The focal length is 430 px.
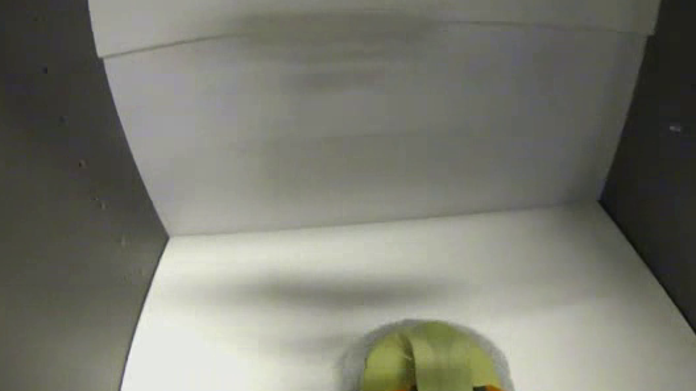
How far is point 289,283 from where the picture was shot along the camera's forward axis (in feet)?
0.914

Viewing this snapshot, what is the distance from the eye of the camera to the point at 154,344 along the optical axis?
237mm

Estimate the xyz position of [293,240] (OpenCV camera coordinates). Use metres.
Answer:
(-0.043, 0.038, 0.320)

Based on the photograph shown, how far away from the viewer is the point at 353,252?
0.302 m

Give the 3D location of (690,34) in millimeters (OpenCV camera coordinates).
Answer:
(205, -118, 180)

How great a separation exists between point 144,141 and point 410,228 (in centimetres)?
21.3

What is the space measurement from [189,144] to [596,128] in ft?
0.987

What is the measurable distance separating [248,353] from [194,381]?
3.9 centimetres

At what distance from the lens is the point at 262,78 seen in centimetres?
25.2

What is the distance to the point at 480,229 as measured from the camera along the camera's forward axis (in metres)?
0.310

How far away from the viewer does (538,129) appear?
27.8 cm

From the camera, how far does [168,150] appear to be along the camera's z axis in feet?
0.935

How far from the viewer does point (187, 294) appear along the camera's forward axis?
27.3cm

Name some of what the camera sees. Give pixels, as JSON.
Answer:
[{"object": "cabinet", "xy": [0, 150]}]

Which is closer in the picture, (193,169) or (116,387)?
(116,387)

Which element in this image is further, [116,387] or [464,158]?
[464,158]

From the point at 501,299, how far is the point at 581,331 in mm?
56
